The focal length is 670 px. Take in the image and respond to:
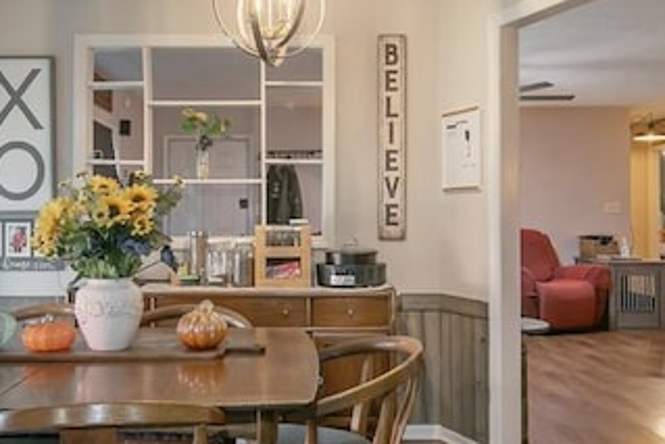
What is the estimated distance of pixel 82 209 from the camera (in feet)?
6.45

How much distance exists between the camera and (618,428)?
13.1 feet

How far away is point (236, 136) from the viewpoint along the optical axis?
239 inches

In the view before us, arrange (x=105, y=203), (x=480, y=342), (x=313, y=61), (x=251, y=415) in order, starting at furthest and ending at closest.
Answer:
(x=313, y=61) > (x=480, y=342) > (x=105, y=203) > (x=251, y=415)

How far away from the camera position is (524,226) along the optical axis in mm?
8655

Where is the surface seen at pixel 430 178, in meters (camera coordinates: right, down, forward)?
(0.56, -0.25, 3.92)

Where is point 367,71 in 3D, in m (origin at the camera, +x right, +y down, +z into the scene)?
(0.20, -0.86, 3.93)

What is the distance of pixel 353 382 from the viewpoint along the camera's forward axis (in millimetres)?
3402

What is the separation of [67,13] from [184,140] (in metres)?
1.41

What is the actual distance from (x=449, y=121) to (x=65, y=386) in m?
2.75

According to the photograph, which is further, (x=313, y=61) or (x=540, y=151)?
(x=540, y=151)

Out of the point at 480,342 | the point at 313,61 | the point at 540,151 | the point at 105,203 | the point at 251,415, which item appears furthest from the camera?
the point at 540,151

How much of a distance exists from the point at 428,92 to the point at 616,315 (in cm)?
499

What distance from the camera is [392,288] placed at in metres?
3.56

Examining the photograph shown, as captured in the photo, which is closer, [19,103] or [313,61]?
[19,103]

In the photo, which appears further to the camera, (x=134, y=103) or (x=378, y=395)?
(x=134, y=103)

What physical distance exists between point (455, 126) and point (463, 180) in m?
0.32

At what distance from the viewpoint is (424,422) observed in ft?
12.5

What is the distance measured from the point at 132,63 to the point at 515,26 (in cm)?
292

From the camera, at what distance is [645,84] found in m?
7.29

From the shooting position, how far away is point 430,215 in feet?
12.9

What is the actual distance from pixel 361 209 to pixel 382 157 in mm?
323

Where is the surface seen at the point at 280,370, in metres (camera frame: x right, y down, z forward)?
(-0.15, 0.41, 1.81)
